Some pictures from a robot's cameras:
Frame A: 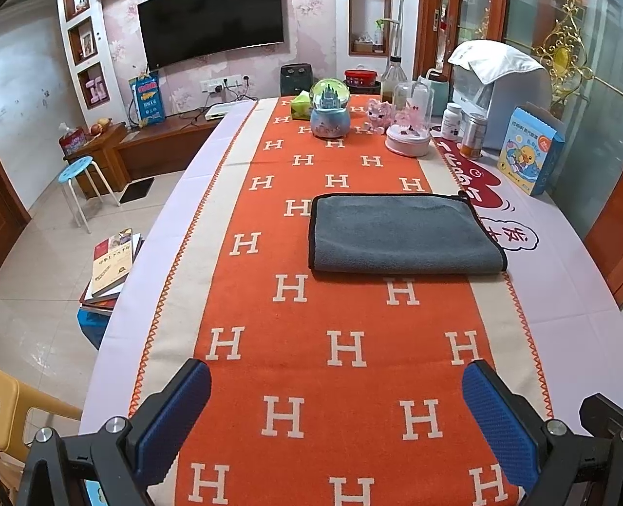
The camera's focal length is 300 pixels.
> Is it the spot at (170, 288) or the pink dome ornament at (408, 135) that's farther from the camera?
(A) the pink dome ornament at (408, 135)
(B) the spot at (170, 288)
(A)
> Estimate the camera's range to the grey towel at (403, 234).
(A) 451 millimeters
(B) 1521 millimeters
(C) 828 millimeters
(A)
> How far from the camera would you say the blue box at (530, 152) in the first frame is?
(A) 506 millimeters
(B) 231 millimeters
(A)
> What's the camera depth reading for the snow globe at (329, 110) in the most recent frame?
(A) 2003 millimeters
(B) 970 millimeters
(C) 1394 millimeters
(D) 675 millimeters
(D)
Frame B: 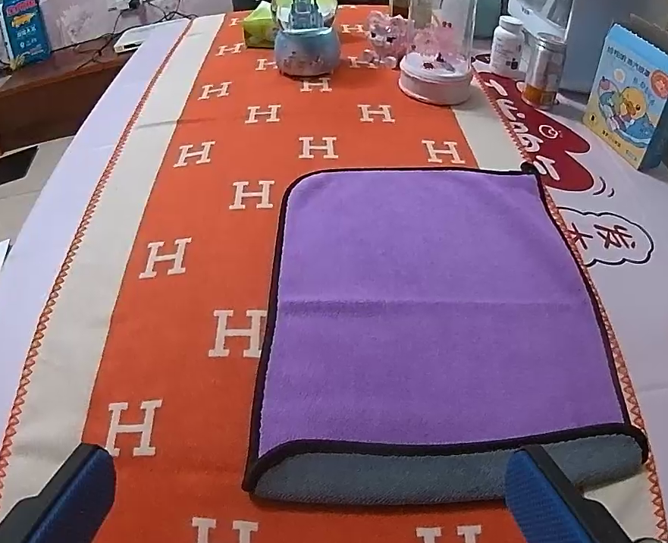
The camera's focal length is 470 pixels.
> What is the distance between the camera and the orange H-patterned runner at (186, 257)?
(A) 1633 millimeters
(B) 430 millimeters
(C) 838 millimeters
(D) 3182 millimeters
(B)
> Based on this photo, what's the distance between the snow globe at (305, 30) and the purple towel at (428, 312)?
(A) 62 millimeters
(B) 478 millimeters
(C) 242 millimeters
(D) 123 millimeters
(B)
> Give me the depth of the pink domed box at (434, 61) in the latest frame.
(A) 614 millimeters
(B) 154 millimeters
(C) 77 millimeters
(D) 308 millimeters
(A)
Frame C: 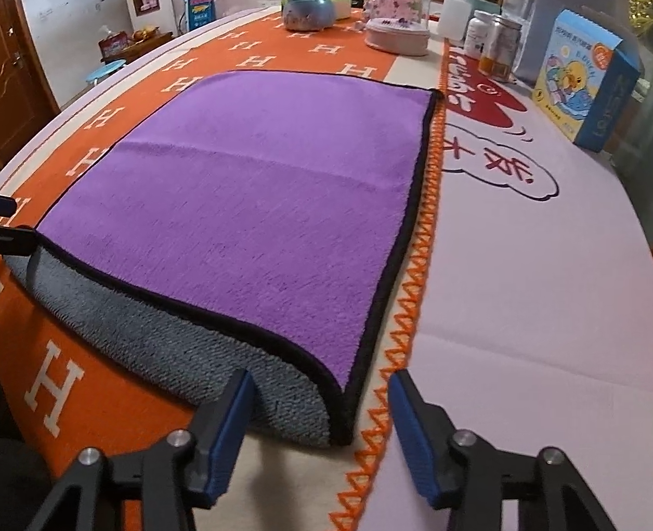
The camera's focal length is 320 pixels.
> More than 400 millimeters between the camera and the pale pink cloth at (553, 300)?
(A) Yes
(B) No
(B)
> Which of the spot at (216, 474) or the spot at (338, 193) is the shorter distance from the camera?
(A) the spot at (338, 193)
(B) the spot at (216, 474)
(B)
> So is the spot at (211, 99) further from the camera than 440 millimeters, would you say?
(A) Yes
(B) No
(B)
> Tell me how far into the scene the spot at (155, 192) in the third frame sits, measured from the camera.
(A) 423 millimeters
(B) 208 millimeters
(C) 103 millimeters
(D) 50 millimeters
(B)
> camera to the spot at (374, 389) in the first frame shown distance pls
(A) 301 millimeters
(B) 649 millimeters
(A)
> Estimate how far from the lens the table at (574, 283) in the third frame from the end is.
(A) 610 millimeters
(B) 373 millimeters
(B)
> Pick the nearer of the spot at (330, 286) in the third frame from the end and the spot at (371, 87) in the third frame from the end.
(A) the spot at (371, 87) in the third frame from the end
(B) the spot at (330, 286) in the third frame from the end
(B)
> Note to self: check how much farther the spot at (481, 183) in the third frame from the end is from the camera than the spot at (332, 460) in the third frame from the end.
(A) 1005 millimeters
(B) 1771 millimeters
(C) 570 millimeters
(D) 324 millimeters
(D)
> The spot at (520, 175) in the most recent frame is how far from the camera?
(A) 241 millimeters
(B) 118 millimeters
(A)
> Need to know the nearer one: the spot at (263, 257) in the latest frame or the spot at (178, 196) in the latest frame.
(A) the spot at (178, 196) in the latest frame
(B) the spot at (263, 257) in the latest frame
(B)
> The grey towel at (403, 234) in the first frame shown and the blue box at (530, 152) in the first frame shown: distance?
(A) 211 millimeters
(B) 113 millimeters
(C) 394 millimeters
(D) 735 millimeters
(C)
